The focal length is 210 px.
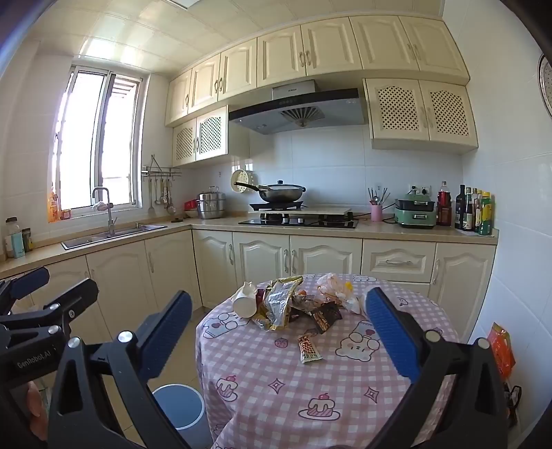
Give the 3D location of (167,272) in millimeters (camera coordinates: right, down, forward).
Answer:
(-778, 288, 1334)

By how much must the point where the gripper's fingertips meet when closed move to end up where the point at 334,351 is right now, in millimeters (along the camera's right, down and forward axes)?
(100, 180, 202)

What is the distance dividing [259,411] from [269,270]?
1.086 meters

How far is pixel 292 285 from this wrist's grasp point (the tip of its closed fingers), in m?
0.307

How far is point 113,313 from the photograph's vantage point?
923 millimetres

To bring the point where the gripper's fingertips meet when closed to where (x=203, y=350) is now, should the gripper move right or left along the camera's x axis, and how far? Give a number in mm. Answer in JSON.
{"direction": "left", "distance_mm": 144}

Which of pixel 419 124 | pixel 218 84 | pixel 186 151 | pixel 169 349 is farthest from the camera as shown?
pixel 186 151

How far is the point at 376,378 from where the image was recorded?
9.69 inches

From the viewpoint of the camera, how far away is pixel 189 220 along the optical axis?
1783mm

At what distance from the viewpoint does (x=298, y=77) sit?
3.689ft

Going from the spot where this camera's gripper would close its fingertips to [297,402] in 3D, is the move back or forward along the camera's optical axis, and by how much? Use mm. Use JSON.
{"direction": "forward", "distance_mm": 93}

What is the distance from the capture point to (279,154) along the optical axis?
1.739m

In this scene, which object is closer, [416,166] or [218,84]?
[416,166]

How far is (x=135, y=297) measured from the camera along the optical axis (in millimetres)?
1079

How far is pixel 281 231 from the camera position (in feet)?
3.966

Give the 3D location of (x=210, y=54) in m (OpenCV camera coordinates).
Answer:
(-0.622, -1.622, 1.368)

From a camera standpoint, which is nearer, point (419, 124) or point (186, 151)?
point (419, 124)

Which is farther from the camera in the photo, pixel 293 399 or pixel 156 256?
pixel 156 256

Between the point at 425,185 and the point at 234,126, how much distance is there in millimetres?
1596

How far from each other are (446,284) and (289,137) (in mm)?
1574

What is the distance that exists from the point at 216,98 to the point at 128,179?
1.110 meters

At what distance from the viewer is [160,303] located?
126.8cm

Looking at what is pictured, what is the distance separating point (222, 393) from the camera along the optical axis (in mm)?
243

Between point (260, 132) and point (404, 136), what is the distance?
1169 mm

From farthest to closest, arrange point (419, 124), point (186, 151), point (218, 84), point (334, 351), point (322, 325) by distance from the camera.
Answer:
1. point (186, 151)
2. point (218, 84)
3. point (419, 124)
4. point (322, 325)
5. point (334, 351)

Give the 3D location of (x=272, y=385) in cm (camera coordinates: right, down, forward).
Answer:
(-0.8, 23.1, 25.8)

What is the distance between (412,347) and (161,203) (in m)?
2.160
